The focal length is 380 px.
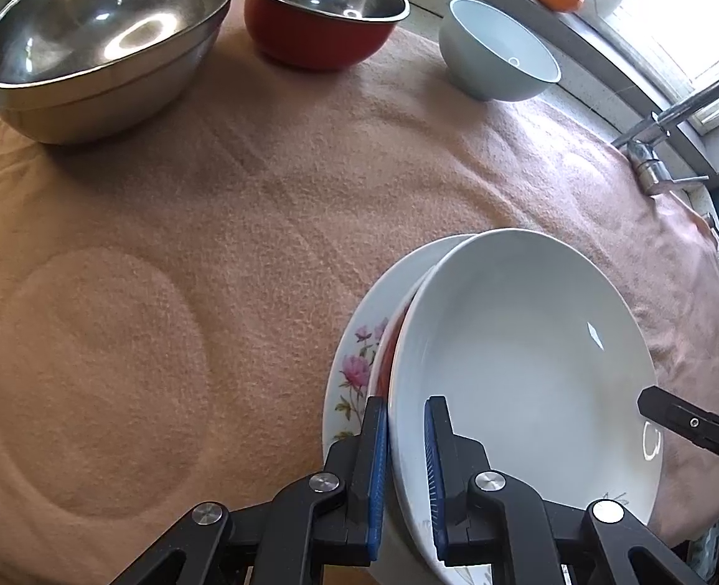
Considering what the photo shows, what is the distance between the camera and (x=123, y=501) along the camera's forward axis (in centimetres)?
12.1

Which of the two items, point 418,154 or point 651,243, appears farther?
point 651,243

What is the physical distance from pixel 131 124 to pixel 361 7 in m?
0.187

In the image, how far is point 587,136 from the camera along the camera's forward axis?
344mm

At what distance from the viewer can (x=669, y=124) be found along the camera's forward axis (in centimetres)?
30.9

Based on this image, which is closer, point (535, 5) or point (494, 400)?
point (494, 400)

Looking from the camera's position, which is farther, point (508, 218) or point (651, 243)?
point (651, 243)

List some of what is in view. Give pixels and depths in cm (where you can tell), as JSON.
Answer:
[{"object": "pink towel", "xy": [165, 243], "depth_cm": 16.3}, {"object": "steel bowl", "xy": [103, 38]}, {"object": "red bowl", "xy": [321, 19], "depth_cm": 17.2}, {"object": "white plate", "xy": [526, 356], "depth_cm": 17.5}, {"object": "blue bowl", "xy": [495, 50]}]

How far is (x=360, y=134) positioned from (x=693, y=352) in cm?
40.8

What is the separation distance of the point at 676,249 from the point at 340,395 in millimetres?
445

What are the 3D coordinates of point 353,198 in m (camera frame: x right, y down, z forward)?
(-0.004, -0.051, 0.205)

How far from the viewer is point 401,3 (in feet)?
0.693

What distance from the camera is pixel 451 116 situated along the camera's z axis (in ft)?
0.851

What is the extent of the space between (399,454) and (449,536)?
0.137ft

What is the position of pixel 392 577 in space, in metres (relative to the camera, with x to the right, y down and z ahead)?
(0.009, 0.108, 0.116)

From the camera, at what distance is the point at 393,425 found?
0.109 meters

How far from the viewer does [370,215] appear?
207 millimetres

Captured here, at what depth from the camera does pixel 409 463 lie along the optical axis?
11.0 cm
